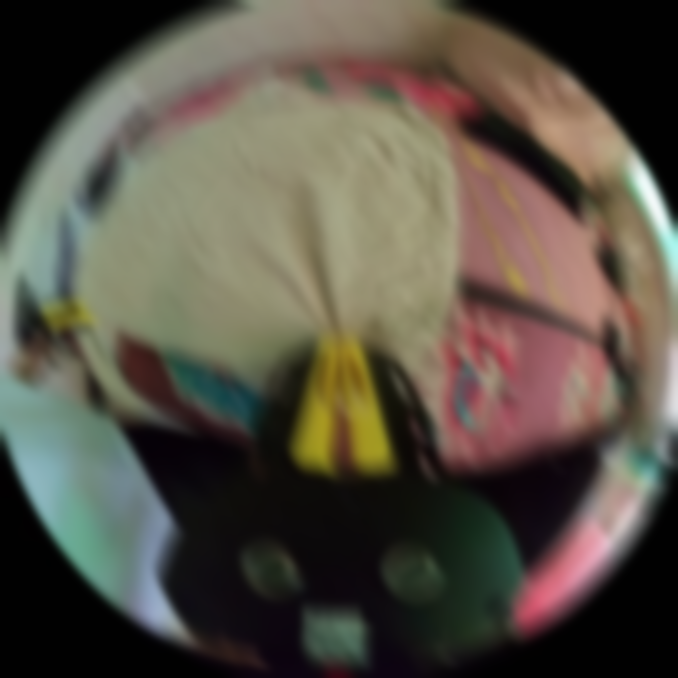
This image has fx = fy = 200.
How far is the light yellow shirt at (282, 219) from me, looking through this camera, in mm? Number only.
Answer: 213
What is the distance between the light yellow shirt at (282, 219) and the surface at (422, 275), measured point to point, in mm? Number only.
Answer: 184
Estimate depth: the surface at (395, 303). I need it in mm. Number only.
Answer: 210
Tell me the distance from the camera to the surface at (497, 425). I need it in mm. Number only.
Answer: 214
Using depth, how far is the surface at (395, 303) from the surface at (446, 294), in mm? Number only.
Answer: 67
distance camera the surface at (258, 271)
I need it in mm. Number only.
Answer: 212
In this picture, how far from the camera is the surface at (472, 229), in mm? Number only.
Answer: 224
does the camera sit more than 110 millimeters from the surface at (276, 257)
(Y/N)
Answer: Y
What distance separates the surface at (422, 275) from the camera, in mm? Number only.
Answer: 212
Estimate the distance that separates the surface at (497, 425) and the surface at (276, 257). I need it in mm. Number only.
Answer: 366
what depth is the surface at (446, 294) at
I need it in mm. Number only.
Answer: 212
